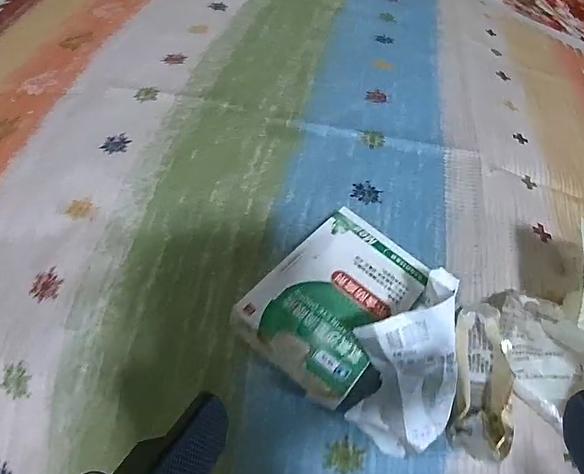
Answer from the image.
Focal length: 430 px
If you stretched a string from the spot at pixel <194, 469> straight to the spot at pixel <63, 365>, how long would it be? Reply in plain English. roughly 15.4 cm
If you stretched a string from the green box at pixel <318, 328> straight to the striped bedspread at pixel <194, 209>, how long would it be? Reply in plain English. roughly 11.8 cm
If you stretched a string from the spot at pixel <328, 89> straight to the spot at pixel <515, 35>, how long would it be? Reply in plain English. roughly 35.8 cm
